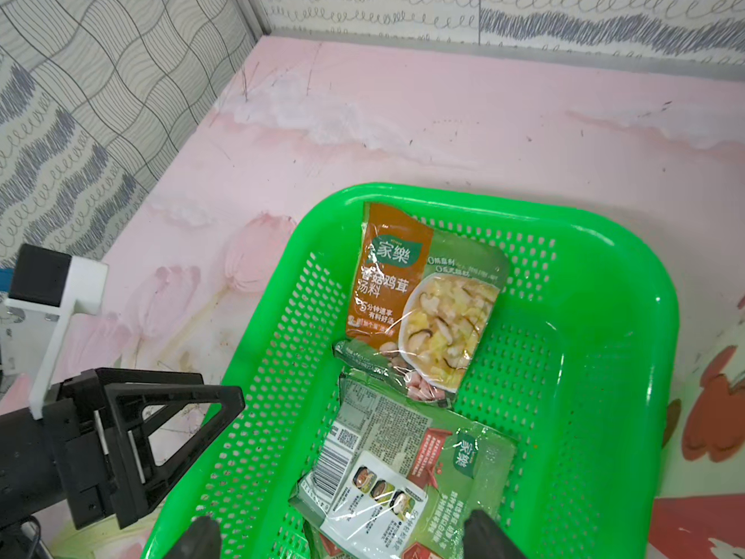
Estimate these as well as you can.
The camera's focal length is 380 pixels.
Q: How broad is the packet located at (429,282)? Reply in plain English.
A: The span of the packet located at (429,282) from edge to edge is 4.6 inches.
Q: How far apart are the packet located at (429,282) and the basket located at (565,383) in real space, point to point? Reply in plain English.
A: The vector from the packet located at (429,282) to the basket located at (565,383) has a length of 5.1 inches.
